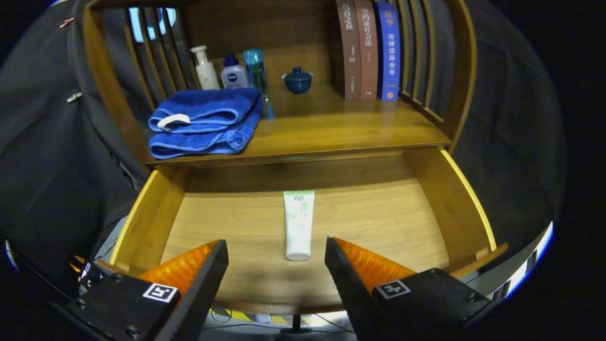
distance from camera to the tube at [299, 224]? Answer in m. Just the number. 0.308
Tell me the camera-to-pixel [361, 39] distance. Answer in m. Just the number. 0.297
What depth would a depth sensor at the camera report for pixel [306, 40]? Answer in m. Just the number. 0.425
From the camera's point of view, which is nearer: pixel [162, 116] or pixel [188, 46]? pixel [162, 116]
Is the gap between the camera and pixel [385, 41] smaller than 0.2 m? no
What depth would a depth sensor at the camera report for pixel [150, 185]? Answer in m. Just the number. 0.261
